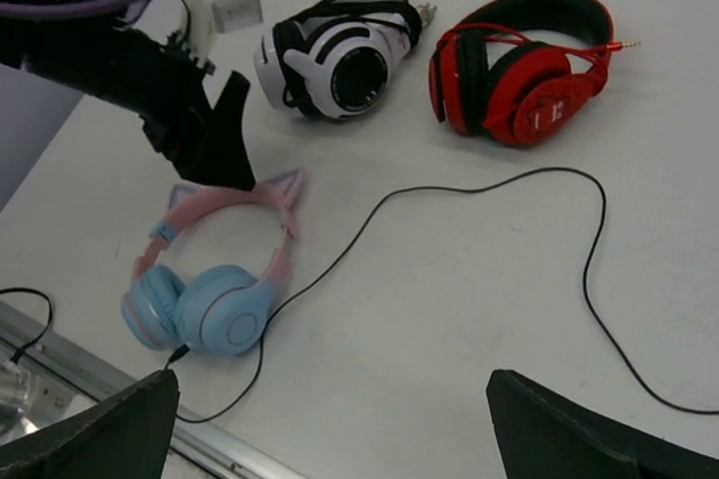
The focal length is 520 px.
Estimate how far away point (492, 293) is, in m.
0.44
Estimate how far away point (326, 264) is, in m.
0.51
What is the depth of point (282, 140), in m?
0.61
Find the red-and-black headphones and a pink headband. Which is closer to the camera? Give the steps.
Red-and-black headphones: at (520, 100), depth: about 43.7 cm
Pink headband: at (277, 193), depth: about 54.5 cm
Compare the depths: 43.7 < 54.5
Closer: red-and-black headphones
